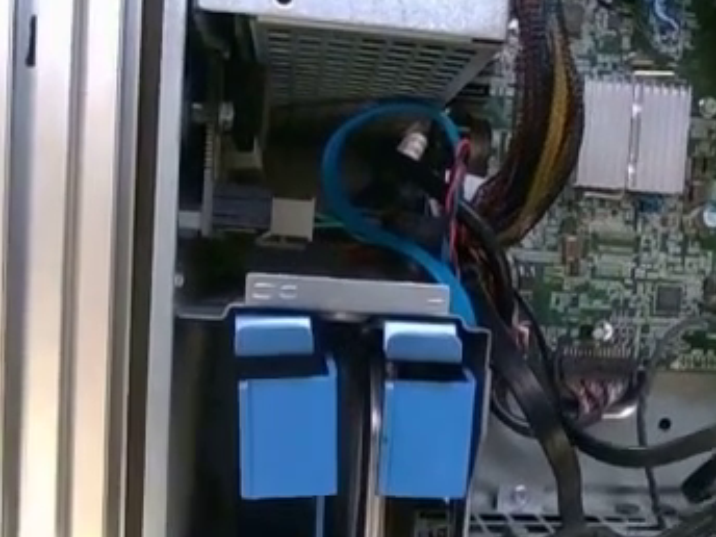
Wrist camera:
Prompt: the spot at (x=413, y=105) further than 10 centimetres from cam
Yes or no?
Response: yes

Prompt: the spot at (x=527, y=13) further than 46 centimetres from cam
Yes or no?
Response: no

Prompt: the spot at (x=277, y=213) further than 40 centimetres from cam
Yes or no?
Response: no

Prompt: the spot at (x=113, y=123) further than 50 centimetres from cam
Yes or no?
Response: no

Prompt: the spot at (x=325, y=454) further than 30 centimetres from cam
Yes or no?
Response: no

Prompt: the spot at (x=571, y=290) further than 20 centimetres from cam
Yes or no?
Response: yes

